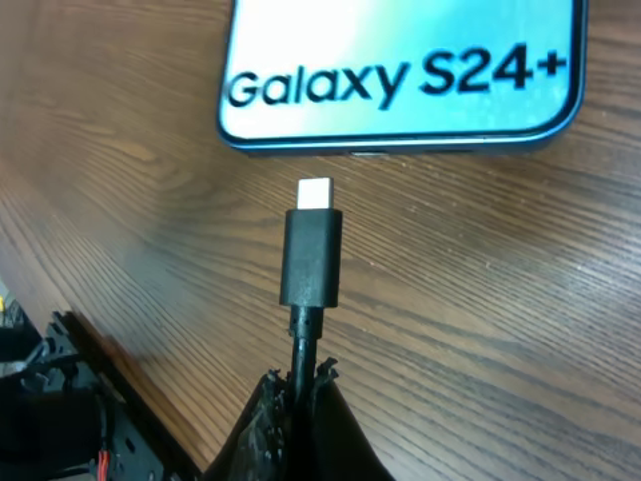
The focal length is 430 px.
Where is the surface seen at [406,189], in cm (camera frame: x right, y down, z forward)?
(5.3, -3.2, 26.9)

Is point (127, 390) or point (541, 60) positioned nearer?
point (541, 60)

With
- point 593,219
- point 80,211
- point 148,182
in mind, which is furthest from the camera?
point 80,211

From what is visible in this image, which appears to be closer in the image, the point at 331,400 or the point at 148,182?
the point at 331,400

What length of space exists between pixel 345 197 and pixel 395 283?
0.07 m

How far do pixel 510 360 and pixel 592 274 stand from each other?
0.06 m

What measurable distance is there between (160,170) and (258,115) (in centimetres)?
36.0

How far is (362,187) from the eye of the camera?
0.943 ft

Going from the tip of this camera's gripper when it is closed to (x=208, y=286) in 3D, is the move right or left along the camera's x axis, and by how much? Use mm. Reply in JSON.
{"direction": "left", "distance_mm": 90}

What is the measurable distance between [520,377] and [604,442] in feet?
0.14

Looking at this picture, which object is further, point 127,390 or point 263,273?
point 127,390

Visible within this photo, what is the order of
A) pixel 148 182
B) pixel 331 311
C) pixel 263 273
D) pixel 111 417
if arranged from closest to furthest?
pixel 331 311 < pixel 263 273 < pixel 111 417 < pixel 148 182

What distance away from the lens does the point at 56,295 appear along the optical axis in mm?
512

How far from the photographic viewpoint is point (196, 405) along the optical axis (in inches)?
13.70

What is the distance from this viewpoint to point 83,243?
0.49 metres

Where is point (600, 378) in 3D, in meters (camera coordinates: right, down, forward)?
(0.129, 0.064, 0.201)

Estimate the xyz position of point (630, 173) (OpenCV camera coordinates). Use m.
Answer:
(0.146, -0.032, 0.206)

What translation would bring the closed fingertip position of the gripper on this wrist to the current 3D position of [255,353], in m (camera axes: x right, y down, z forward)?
(-0.045, 0.049, 0.225)

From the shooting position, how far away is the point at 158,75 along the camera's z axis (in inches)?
17.69

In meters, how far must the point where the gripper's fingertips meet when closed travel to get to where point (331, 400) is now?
0.02

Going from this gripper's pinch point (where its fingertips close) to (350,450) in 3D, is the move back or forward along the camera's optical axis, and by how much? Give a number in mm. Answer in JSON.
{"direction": "back", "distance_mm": 34}

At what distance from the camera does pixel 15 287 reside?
1.920 ft

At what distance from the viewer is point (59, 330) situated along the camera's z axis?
45.3cm

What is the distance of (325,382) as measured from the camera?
0.279 feet

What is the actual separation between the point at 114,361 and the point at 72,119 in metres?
0.33

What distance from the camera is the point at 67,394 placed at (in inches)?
13.70

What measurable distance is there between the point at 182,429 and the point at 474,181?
11.65 inches
